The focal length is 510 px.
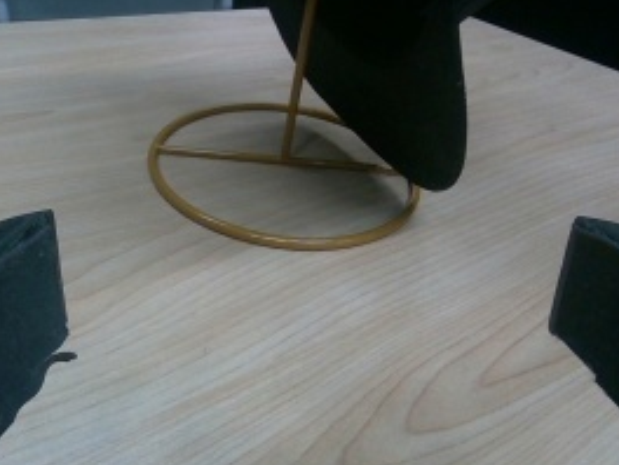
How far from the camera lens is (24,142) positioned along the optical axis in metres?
0.281

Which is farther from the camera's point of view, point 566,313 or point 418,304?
point 418,304

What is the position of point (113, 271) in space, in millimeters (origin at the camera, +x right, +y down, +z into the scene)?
(-84, 17, 212)

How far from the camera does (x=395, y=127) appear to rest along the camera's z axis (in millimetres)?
249

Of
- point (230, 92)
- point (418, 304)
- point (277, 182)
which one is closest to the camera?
point (418, 304)

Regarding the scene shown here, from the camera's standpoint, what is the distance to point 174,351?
186 mm

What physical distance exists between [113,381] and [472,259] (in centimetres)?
17.7

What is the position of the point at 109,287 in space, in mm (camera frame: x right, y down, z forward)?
(-83, 23, 205)

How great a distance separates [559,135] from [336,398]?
1.055ft

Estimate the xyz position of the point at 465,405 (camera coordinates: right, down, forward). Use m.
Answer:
(0.055, 0.062, 0.191)

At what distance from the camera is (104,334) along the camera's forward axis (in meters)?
0.186

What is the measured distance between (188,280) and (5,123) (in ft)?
0.592

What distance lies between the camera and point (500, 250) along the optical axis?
0.272 meters

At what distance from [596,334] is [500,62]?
0.523 m

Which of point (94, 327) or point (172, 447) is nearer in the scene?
point (172, 447)

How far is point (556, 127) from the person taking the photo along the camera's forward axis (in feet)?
1.386

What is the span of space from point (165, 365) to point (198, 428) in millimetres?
28

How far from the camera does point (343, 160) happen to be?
12.62 inches

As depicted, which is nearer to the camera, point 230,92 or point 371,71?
point 371,71

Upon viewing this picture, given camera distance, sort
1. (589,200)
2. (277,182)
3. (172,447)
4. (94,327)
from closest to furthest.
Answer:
(172,447) < (94,327) < (277,182) < (589,200)

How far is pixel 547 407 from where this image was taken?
0.644 ft

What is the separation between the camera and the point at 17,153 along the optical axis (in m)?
0.272

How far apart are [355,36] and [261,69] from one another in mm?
206
